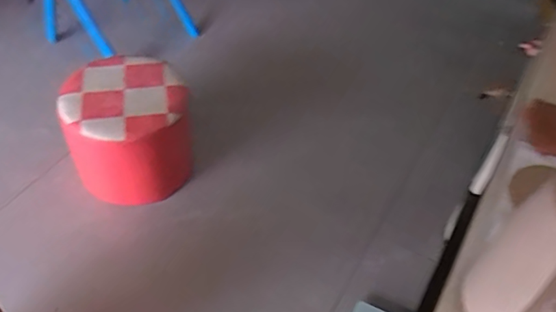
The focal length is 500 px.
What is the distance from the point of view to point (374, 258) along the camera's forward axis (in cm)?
113.9

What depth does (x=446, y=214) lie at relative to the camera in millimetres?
1187

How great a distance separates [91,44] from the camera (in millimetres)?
1526

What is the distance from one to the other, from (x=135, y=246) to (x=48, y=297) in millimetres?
212

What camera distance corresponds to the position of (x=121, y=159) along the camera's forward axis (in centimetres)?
113.0

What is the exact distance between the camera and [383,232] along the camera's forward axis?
119.0 cm

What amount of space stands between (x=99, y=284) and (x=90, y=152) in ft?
0.97

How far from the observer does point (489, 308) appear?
1.924 feet

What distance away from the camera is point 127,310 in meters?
1.08

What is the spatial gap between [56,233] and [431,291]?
851 mm

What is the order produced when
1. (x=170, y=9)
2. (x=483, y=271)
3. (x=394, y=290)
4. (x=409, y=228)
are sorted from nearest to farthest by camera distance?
(x=483, y=271), (x=394, y=290), (x=409, y=228), (x=170, y=9)

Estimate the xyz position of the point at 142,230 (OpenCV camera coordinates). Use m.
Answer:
(-0.328, 0.181, 1.202)

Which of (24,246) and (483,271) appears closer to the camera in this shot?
(483,271)

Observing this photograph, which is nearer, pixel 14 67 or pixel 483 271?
pixel 483 271

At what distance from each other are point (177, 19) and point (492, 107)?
3.410ft

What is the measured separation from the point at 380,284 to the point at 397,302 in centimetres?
5.1

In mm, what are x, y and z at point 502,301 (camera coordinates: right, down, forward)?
(254, 164, 562)

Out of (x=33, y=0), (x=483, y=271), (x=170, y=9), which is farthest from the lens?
(x=170, y=9)

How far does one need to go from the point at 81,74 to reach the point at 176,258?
47.9cm

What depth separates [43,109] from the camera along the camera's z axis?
1.57 metres

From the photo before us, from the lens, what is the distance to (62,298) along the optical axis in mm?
1062

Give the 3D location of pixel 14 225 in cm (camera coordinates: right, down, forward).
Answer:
(-58.2, 15.4, 110.1)

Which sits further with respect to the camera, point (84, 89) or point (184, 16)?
point (184, 16)
